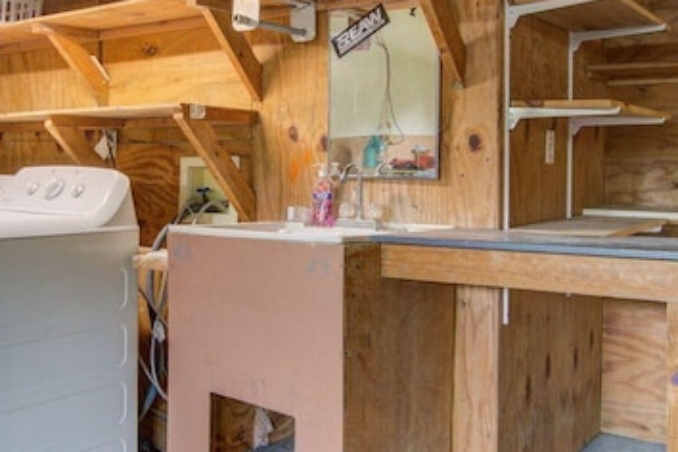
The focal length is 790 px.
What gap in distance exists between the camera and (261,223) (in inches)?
106

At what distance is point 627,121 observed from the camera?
9.24ft

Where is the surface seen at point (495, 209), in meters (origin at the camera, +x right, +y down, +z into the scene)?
(0.46, -0.05, 2.39)

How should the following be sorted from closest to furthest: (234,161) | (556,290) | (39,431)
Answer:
(556,290), (39,431), (234,161)

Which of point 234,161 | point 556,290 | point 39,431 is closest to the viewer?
point 556,290

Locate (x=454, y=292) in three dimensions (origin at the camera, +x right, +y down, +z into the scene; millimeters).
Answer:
(346, 197, 2428)

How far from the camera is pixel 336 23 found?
2606 millimetres

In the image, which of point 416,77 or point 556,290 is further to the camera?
point 416,77

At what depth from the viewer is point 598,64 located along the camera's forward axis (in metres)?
3.17

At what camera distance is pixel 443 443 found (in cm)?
241

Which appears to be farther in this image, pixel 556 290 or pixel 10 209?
pixel 10 209

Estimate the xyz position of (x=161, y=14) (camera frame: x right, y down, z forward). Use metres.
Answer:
(-0.66, -0.78, 2.85)

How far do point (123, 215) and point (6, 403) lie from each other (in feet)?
2.29

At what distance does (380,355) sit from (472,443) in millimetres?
551

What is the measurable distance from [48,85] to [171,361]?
1726 millimetres

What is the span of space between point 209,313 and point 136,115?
0.98m

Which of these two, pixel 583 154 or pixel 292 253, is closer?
pixel 292 253

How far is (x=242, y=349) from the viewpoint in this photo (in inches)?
83.9

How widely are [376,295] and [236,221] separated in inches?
39.2

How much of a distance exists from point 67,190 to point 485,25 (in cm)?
145

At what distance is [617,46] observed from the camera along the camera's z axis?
325 cm

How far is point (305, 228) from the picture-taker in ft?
8.23

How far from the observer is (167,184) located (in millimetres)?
3105
